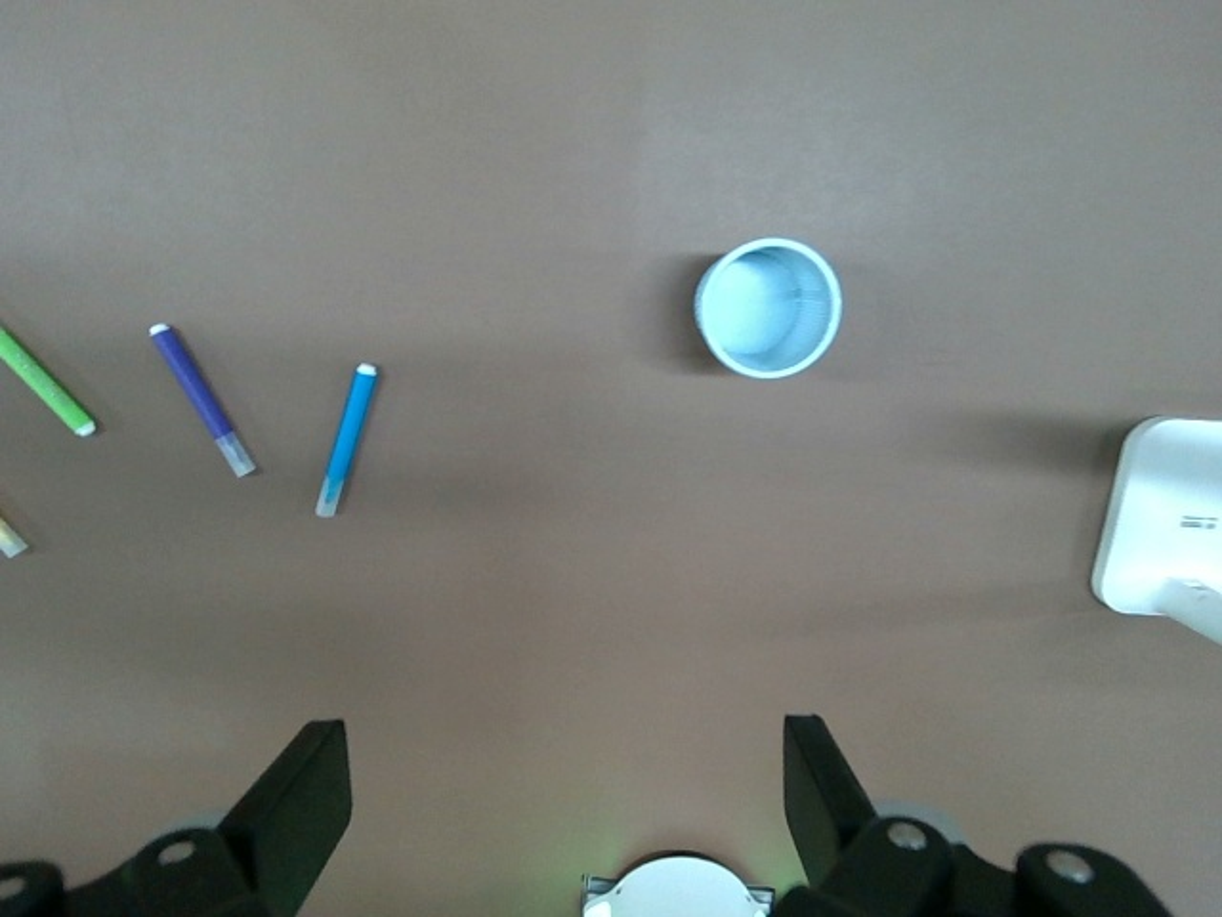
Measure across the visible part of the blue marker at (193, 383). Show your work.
Real size ≈ 13.3 cm
Edges: (157, 325), (249, 473)
Apparent size = √((249 - 157)² + (473 - 325)²) = 174 px
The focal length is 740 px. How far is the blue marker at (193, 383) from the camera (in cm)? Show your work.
Distance from the camera = focal length × real size / apparent size = 740 × 13.3 / 174 = 56.6 cm
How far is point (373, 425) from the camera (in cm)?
60.1
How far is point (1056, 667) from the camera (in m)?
0.651
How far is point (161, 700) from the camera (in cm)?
67.2
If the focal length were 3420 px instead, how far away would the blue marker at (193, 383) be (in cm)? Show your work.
Distance from the camera = focal length × real size / apparent size = 3420 × 13.3 / 174 = 261.4 cm
